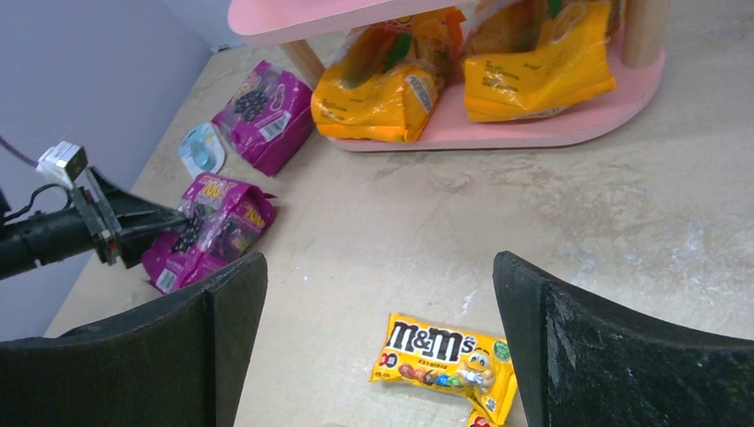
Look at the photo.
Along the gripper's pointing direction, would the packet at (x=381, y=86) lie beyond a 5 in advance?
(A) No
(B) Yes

B

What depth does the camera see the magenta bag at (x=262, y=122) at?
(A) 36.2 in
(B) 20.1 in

B

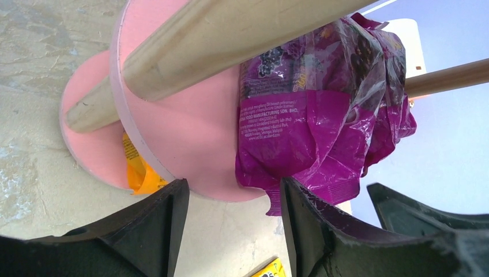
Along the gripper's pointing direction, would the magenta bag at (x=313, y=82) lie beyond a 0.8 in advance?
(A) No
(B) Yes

B

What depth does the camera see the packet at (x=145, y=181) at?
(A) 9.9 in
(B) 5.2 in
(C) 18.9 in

A

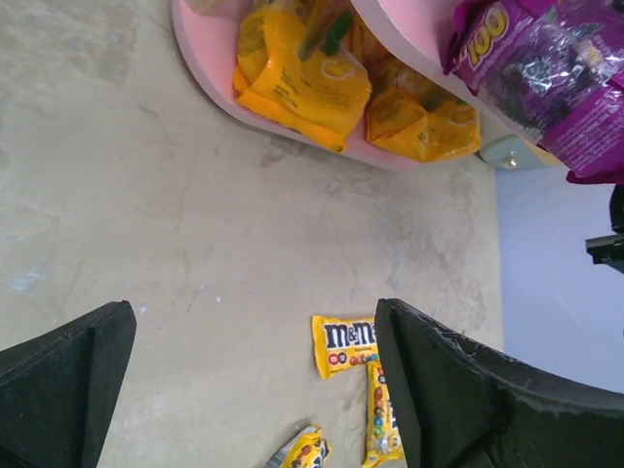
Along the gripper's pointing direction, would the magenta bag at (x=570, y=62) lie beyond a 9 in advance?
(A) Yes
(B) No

B

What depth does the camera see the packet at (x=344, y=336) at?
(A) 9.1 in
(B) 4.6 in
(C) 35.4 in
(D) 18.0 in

D

